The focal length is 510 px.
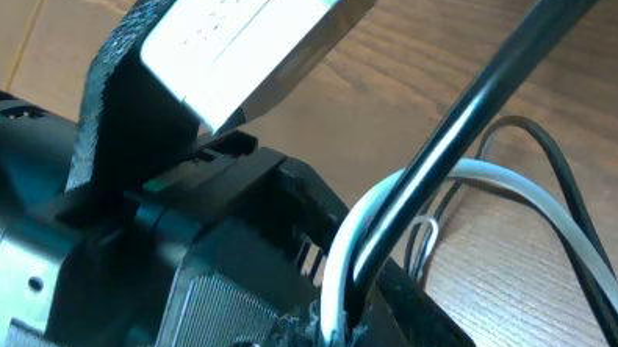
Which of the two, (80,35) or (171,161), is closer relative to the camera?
(171,161)

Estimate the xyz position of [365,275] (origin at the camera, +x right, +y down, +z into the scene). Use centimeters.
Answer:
(0.9, 1.7, 8.5)

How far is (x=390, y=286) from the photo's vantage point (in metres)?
0.136

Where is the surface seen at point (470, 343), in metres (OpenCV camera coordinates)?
(0.046, 0.048, 0.145)

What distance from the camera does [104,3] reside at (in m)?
0.700

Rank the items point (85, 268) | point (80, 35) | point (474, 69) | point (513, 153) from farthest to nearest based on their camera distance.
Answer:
point (80, 35), point (474, 69), point (513, 153), point (85, 268)

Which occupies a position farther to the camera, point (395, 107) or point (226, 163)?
point (395, 107)

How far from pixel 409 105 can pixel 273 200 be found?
0.253 m

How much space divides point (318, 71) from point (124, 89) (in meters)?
0.342

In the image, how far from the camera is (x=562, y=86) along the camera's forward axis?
315mm

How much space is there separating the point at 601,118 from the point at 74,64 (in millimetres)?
677

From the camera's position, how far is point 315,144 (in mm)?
431

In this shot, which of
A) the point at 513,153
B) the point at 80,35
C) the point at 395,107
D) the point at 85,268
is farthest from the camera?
the point at 80,35

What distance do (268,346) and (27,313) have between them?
1.86 inches

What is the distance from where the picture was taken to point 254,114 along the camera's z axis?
0.363ft

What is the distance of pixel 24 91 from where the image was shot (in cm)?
81.1

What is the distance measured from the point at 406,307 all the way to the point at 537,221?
0.689 ft

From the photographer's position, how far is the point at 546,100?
1.050ft

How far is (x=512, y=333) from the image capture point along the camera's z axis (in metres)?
0.313

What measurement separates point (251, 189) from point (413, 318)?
0.056 metres

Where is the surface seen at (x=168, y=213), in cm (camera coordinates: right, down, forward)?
(-2.9, 0.8, 10.8)

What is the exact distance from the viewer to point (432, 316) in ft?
0.462

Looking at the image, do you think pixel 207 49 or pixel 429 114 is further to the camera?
pixel 429 114
